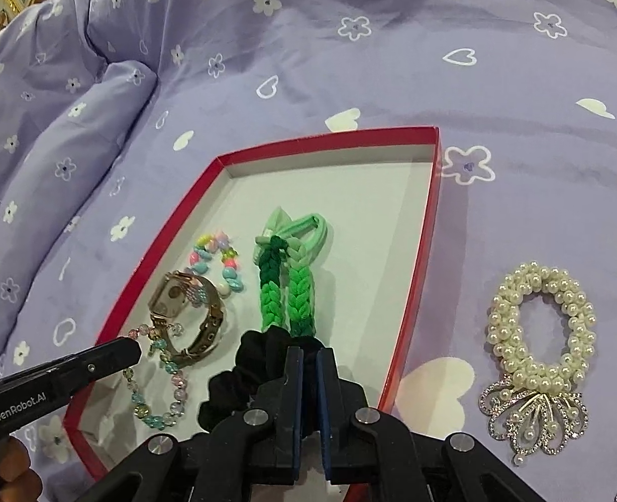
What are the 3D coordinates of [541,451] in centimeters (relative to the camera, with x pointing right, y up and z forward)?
(9.4, -7.7, 7.6)

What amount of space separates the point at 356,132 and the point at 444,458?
0.699 feet

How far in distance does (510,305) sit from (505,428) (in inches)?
2.11

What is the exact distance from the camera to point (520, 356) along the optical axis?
100mm

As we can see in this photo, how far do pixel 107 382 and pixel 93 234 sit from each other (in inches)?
10.65

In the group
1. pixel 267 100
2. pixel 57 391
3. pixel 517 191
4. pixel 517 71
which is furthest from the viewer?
pixel 267 100

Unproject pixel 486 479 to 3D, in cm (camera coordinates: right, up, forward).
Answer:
(4.2, -5.1, 4.7)

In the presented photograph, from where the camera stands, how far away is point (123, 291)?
0.214 m

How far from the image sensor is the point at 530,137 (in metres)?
0.171

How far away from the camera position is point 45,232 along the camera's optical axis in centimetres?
41.2

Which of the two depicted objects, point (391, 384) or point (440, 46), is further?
point (440, 46)

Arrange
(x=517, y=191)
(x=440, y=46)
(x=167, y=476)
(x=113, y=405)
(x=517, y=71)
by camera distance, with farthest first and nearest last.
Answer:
(x=440, y=46)
(x=517, y=71)
(x=113, y=405)
(x=517, y=191)
(x=167, y=476)

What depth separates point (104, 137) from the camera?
0.484 m

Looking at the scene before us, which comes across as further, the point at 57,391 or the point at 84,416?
the point at 84,416

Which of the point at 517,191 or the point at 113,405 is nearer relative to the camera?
the point at 517,191

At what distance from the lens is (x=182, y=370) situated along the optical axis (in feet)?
0.576

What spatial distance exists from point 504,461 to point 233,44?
541 mm

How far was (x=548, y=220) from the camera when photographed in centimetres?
13.7

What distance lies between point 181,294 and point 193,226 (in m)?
0.082

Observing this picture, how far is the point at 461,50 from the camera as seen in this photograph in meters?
0.241

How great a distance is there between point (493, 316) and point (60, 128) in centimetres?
71.5

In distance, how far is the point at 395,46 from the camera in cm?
28.6

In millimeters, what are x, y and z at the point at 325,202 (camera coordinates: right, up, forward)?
(12, 34, 220)
